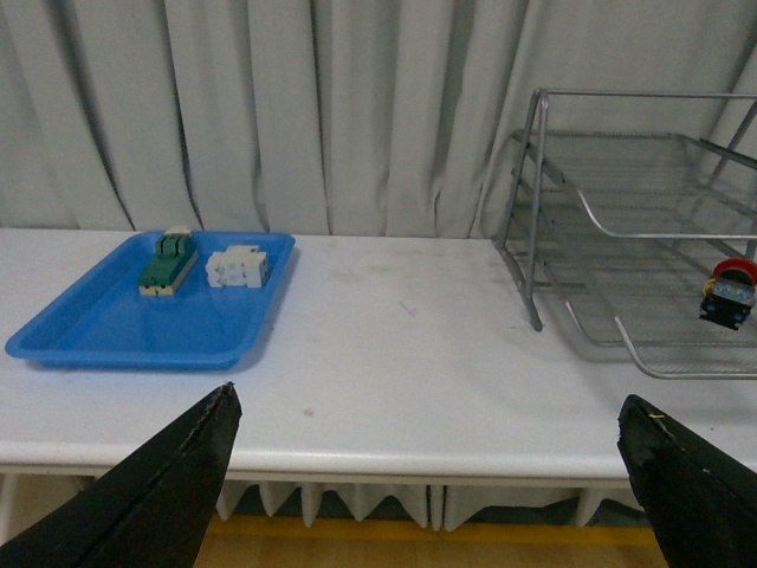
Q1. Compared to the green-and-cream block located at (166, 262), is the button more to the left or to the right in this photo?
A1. right

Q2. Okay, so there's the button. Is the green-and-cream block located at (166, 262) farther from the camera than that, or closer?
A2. farther

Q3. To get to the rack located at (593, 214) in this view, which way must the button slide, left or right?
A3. left

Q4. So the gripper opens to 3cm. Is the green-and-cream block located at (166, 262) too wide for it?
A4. yep

